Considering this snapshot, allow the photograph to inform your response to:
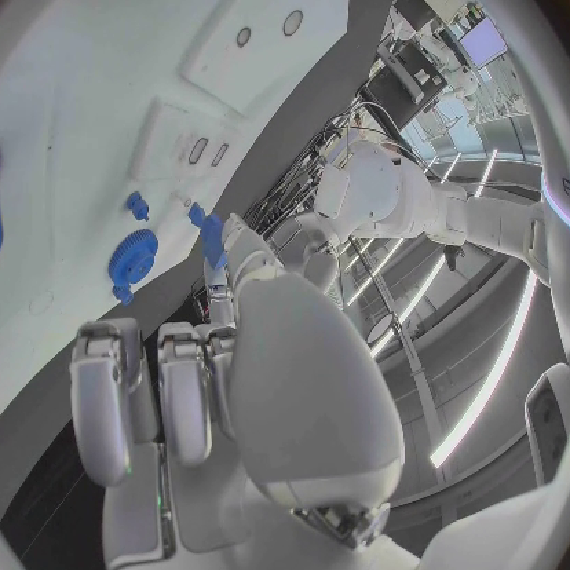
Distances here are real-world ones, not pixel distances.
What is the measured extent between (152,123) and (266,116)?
0.153 m

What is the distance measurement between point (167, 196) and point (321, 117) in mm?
393

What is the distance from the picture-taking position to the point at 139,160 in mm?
93

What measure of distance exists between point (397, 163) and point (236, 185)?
26.5cm

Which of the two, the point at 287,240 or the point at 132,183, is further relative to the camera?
the point at 287,240

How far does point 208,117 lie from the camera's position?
122 millimetres

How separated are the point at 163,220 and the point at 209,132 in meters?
0.097

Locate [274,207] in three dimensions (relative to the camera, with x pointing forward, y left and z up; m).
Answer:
(0.627, 0.033, 0.217)

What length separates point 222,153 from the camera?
176 millimetres

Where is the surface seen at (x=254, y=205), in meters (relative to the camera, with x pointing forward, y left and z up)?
(0.522, 0.087, 0.186)

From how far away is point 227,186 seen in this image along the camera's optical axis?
0.919ft

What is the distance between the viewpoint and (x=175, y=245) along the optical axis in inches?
9.78

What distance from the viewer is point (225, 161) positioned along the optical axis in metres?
0.198

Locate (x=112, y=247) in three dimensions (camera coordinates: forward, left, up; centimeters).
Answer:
(12.2, 15.5, 3.1)

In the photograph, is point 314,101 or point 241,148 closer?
point 241,148

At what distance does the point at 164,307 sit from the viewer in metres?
0.428

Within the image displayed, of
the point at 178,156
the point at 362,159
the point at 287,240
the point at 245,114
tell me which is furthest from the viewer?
the point at 287,240

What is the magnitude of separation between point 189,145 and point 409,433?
11.327 feet

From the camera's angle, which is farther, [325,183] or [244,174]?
[244,174]

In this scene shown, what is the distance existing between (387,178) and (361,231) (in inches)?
2.93

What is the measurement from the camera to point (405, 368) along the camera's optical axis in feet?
9.362

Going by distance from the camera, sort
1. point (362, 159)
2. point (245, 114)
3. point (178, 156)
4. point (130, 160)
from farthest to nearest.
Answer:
point (362, 159)
point (245, 114)
point (178, 156)
point (130, 160)

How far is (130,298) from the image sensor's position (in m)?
0.173
